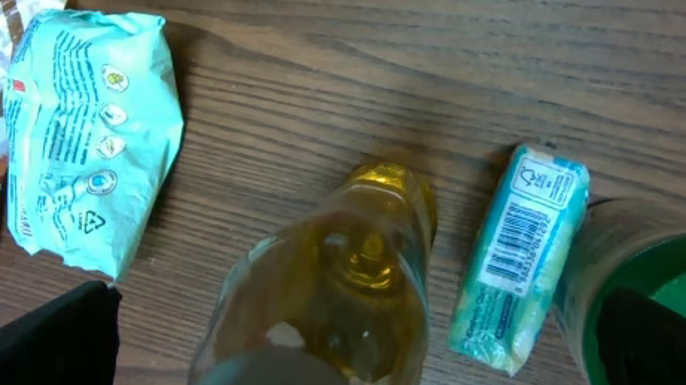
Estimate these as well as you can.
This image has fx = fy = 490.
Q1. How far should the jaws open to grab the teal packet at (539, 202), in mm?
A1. Around 28 mm.

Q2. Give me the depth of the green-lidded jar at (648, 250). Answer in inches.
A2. Around 5.4 in.

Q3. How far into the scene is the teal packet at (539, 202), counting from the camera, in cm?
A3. Around 15.4 cm.

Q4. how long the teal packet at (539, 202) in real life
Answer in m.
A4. Around 0.071 m.

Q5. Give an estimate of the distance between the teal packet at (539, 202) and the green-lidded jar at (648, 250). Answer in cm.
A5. Around 3.3 cm.

